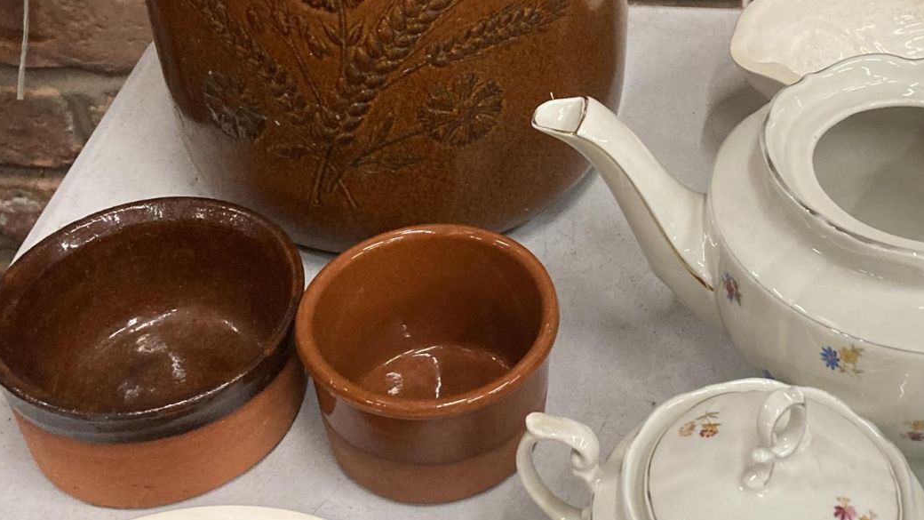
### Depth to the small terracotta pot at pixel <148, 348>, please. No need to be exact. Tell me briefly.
76cm.

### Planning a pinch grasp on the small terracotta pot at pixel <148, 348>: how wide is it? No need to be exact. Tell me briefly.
Roughly 12cm.

